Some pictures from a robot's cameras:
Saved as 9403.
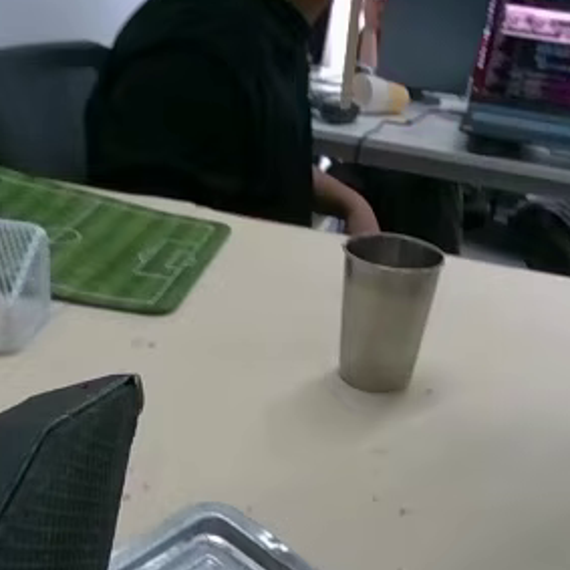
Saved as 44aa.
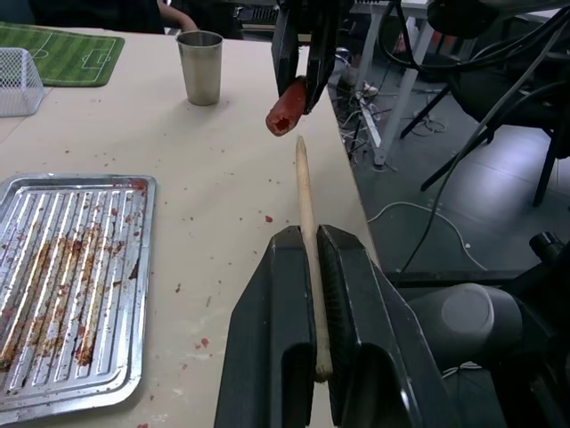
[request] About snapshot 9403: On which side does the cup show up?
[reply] Right
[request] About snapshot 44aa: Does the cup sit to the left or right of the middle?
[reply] Left
